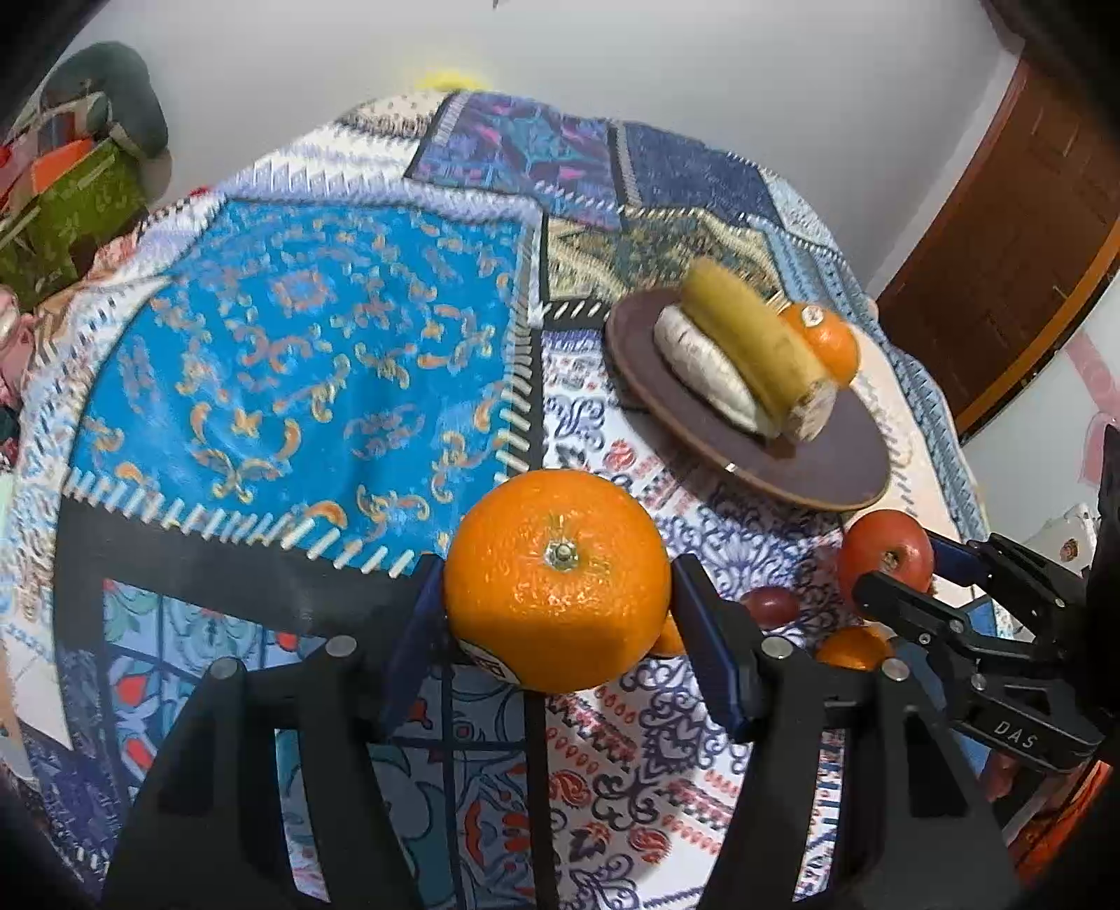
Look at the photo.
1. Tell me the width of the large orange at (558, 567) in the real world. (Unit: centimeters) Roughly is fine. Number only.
6
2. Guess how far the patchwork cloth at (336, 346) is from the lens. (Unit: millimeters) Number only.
169
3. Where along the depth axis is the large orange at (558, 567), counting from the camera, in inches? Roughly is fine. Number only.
4
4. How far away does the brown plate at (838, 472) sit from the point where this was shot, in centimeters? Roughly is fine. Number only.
21
